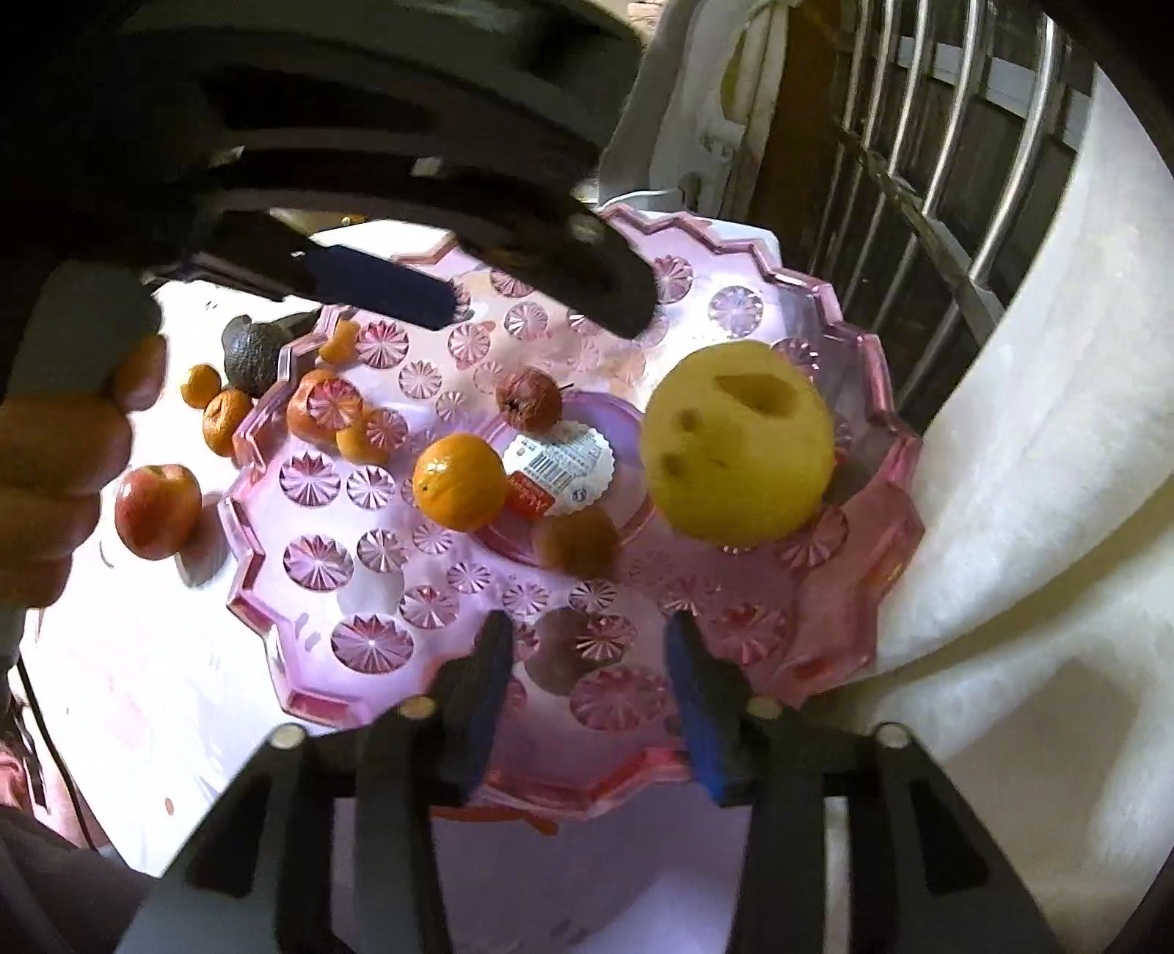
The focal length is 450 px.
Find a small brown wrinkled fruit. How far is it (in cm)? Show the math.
Pixel: (580, 544)
Opposite edges: (536, 557), (618, 536)
Size in pixels = √((618 − 536)² + (557 − 536)²) = 85 px
Actual size ≈ 3.6 cm
Depth = focal length × actual size / size in pixels = 450 × 3.6 / 85 = 19.1 cm
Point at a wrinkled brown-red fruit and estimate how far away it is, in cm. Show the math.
Pixel: (527, 395)
Opposite edges: (519, 370), (542, 434)
Size in pixels = √((542 − 519)² + (434 − 370)²) = 68 px
Actual size ≈ 3.3 cm
Depth = focal length × actual size / size in pixels = 450 × 3.3 / 68 = 21.8 cm
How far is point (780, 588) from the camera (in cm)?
14.1
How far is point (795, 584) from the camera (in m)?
0.138
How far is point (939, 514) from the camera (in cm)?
10.1
